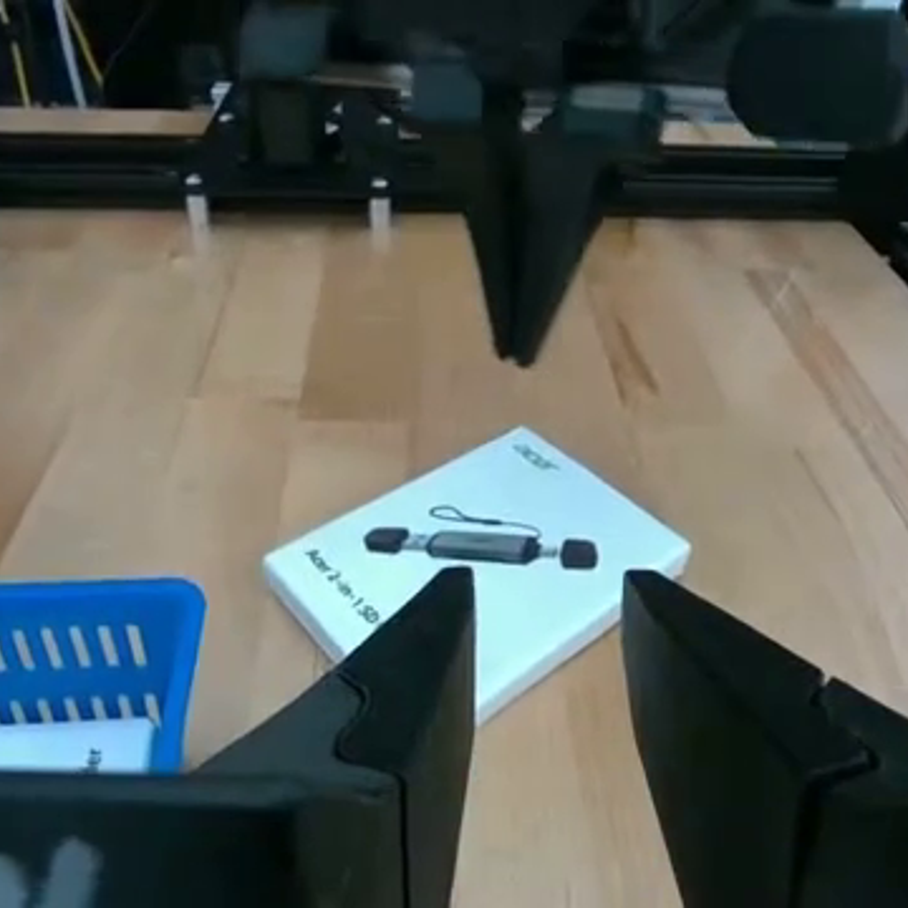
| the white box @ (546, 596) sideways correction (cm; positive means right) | +2.0 |
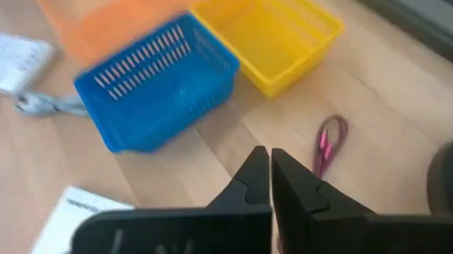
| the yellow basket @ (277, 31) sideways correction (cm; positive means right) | +2.9 |
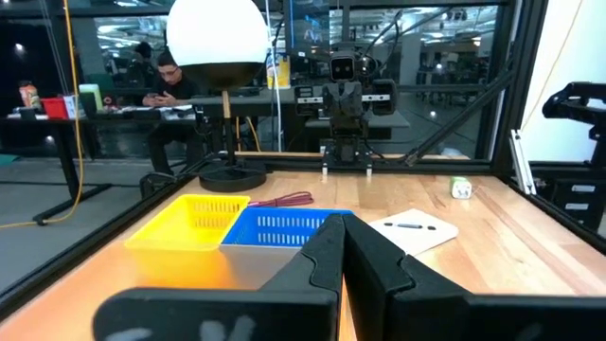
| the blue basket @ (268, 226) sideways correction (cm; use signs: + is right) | -6.5 |
